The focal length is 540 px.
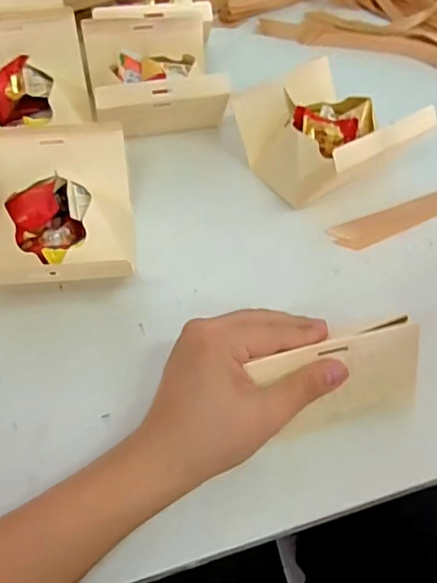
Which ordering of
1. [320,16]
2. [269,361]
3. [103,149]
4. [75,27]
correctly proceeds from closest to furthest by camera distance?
[269,361]
[103,149]
[75,27]
[320,16]

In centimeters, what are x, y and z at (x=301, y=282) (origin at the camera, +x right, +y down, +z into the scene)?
(7.3, -0.8, 47.6)

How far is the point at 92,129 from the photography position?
1.592ft

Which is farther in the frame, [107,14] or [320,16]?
[320,16]

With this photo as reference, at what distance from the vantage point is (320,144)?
1.674 ft

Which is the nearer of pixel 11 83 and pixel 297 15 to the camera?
pixel 11 83

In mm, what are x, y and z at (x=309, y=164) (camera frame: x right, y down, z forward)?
(85, -118, 507)

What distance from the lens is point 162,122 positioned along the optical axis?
1.707 ft

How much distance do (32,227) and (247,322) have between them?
20.6 cm

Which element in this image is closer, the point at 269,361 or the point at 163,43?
the point at 269,361

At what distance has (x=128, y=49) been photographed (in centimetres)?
57.5

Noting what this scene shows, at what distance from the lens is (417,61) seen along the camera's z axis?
2.128ft

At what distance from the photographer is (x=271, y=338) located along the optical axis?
356 mm

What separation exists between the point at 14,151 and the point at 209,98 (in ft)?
0.610

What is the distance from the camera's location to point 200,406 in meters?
0.328

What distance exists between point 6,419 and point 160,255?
0.187 meters

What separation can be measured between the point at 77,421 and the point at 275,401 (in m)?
0.151

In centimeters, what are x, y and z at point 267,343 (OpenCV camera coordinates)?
(3.2, 3.4, 35.3)

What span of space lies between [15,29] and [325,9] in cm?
40.6

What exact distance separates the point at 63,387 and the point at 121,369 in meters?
0.045

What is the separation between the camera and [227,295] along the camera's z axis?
46.7 cm

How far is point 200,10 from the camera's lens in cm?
58.0

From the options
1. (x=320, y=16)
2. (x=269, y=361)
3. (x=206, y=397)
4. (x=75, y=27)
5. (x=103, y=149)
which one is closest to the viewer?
(x=206, y=397)
